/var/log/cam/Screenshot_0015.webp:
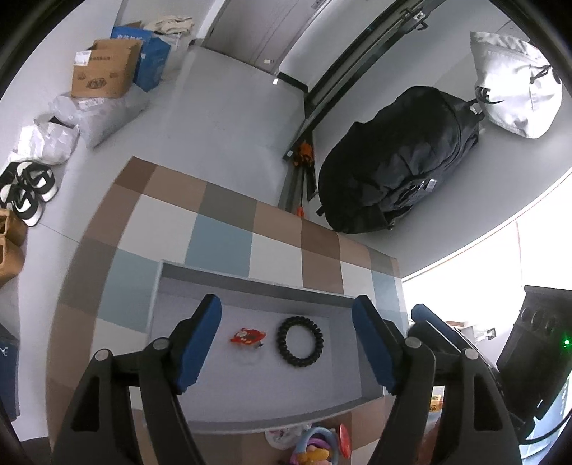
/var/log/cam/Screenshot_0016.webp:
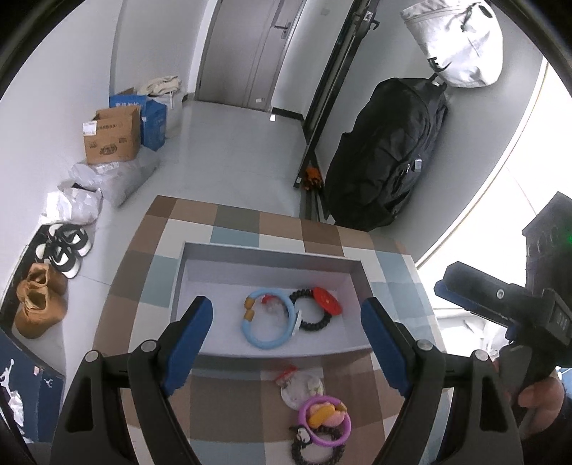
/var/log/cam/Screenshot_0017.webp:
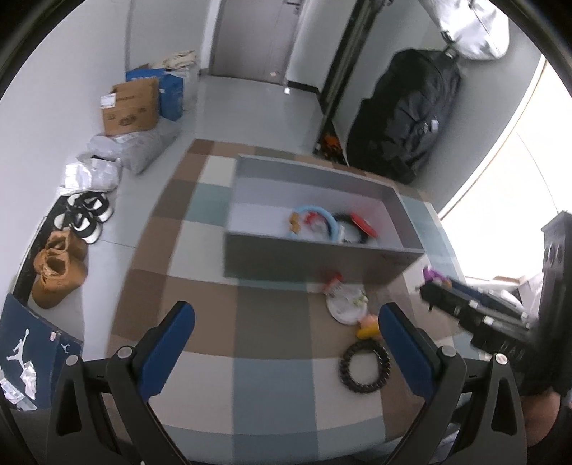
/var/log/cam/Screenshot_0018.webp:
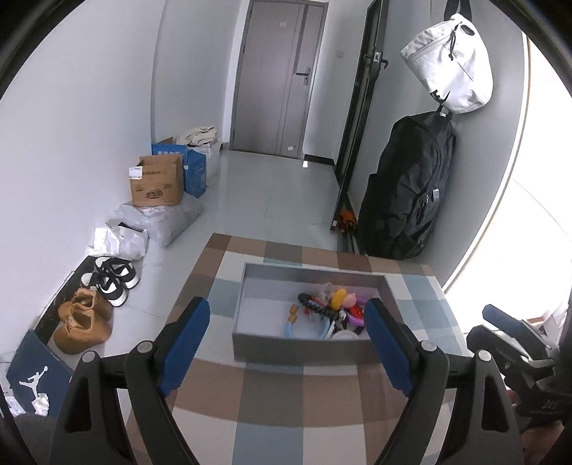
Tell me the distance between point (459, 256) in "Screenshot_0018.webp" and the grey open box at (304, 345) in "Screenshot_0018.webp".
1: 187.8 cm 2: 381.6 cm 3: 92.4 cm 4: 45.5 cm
4: 45.5 cm
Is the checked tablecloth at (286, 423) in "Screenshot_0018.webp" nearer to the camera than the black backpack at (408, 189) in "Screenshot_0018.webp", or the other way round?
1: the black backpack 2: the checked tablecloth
2: the checked tablecloth
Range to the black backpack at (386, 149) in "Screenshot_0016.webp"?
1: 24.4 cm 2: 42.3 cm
2: 42.3 cm
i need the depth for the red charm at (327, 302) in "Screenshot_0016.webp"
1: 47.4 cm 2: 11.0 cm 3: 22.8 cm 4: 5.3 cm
3: 22.8 cm
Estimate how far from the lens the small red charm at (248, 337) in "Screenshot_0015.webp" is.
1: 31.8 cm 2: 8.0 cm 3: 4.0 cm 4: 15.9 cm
4: 15.9 cm
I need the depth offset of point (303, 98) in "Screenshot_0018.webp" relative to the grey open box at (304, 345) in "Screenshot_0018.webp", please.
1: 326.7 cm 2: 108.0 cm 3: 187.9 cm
3: 187.9 cm
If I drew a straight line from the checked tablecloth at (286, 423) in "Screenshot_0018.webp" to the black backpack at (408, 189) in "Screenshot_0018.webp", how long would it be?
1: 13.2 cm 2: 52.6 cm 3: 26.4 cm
2: 52.6 cm
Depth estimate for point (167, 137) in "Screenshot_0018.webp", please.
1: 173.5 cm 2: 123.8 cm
2: 123.8 cm
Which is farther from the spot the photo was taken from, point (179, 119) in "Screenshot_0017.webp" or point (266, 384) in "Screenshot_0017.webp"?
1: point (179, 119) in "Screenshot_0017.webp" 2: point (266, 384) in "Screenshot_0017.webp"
1: point (179, 119) in "Screenshot_0017.webp"
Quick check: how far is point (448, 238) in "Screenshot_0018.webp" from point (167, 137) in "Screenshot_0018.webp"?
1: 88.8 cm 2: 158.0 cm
2: 158.0 cm
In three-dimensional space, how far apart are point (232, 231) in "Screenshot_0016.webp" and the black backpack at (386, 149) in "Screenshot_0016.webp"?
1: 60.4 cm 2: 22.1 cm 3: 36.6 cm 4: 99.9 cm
3: 36.6 cm
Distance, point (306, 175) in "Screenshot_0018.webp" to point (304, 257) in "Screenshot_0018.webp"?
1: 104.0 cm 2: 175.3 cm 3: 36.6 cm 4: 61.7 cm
2: 175.3 cm
